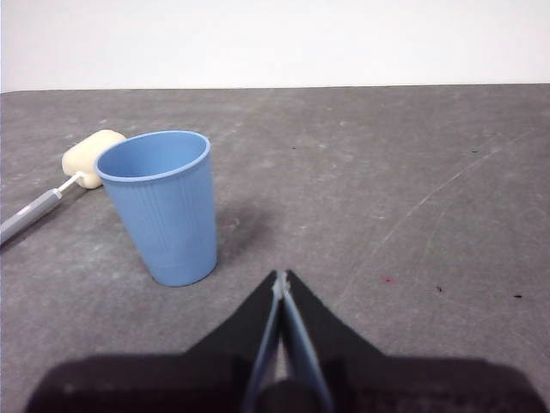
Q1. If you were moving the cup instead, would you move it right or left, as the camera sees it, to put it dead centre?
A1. right

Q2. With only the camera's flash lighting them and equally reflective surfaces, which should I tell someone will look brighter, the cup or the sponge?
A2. the cup

